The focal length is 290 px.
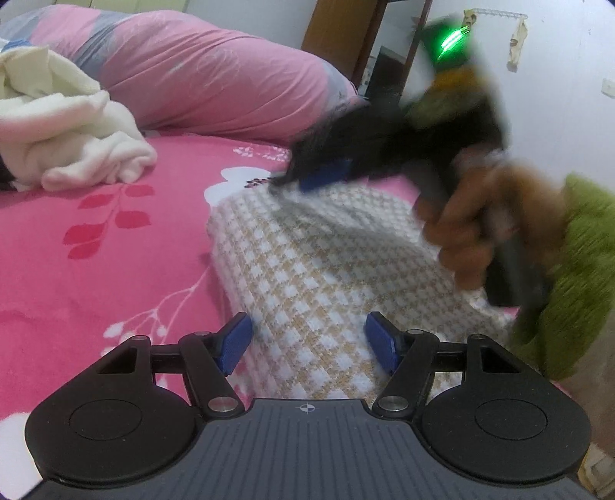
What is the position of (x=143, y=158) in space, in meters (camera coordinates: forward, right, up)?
(0.384, -0.266, 0.157)

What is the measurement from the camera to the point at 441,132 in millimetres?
146

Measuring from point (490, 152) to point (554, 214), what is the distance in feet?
0.175

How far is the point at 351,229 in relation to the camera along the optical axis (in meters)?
0.199

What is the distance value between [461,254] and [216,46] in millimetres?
638

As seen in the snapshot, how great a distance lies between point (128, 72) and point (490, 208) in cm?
66.6

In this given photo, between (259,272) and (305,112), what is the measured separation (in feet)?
2.179

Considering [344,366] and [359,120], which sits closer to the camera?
[344,366]

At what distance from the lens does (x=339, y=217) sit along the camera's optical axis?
0.212 meters

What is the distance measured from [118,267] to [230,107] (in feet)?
1.693

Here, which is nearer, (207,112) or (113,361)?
(113,361)

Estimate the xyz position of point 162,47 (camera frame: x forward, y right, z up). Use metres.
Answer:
(0.429, -0.312, 0.440)

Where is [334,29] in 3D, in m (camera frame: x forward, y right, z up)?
(1.754, 0.188, 1.800)

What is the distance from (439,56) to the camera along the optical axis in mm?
128

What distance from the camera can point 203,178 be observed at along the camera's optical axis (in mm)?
448

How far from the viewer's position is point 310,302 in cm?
14.7

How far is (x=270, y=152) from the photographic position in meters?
0.670

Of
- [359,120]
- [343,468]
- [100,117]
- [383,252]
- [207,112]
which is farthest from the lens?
[207,112]

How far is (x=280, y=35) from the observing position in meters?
1.787

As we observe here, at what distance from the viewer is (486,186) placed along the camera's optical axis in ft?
0.445

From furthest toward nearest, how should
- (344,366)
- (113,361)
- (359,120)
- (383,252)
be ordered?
1. (383,252)
2. (359,120)
3. (344,366)
4. (113,361)

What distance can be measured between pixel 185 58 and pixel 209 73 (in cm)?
6.6

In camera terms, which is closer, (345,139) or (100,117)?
(345,139)
